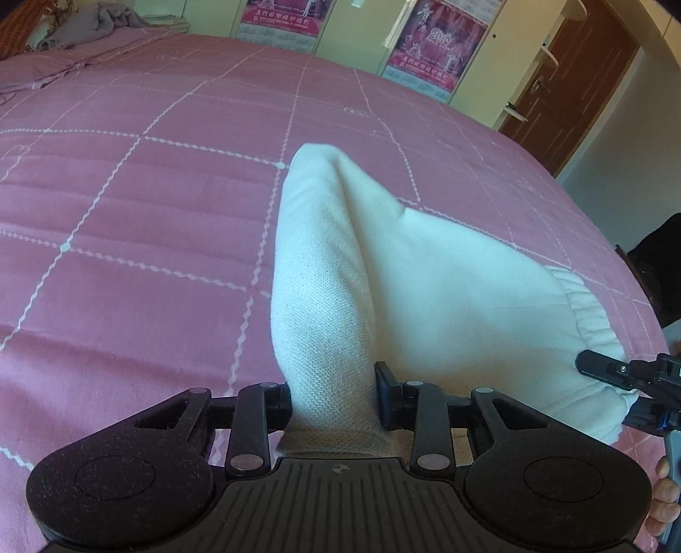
Checking point <164, 372> against point <479, 467>, the one with less depth is point <479, 467>.
In this image, the depth of point <142, 523> is roughly 37 millimeters.
Between point <293, 60> and point <505, 116>, the more distant from the lens is point <505, 116>.
